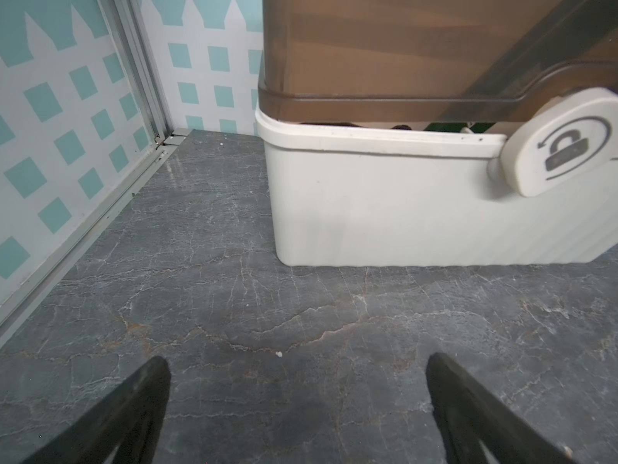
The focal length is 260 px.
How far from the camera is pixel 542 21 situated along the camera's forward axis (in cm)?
11.8

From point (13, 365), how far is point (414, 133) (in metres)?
0.295

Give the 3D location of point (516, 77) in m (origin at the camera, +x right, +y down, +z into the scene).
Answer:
(0.103, -0.072, 0.132)

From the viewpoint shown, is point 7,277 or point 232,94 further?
point 232,94

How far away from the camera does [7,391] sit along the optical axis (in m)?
0.163

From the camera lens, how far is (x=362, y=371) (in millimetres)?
190

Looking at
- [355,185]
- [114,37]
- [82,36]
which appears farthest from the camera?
[114,37]

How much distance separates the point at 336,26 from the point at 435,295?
209 mm

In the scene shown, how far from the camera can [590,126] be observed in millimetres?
125

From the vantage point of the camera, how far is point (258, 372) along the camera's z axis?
0.184 m

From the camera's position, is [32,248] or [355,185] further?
[32,248]

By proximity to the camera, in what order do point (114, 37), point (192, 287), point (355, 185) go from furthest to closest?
1. point (114, 37)
2. point (192, 287)
3. point (355, 185)

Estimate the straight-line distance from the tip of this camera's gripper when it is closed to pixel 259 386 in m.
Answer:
0.100

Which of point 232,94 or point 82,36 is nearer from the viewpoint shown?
point 82,36

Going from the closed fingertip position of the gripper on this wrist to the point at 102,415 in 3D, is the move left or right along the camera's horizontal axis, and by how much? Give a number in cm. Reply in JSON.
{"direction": "left", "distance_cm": 5.0}

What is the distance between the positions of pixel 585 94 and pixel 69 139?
453mm

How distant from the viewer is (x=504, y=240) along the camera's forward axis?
0.692 feet

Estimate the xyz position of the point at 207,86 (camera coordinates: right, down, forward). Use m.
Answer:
(-0.161, -0.217, 0.399)

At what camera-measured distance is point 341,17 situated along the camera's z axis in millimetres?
106

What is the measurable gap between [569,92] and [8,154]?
0.438 m

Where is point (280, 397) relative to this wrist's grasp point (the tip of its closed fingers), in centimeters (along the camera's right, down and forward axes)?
(-1.5, 5.5, 7.8)

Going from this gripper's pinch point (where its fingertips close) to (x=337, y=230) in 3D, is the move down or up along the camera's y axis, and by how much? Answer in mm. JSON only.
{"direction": "up", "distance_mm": 49}

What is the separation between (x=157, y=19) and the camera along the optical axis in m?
0.346

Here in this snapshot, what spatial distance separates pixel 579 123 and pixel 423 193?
0.231 ft

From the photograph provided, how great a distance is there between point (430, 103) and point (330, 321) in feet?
0.515

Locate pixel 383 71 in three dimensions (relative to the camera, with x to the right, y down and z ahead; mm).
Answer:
(35, -71, 122)

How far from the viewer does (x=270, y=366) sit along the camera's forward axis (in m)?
0.187
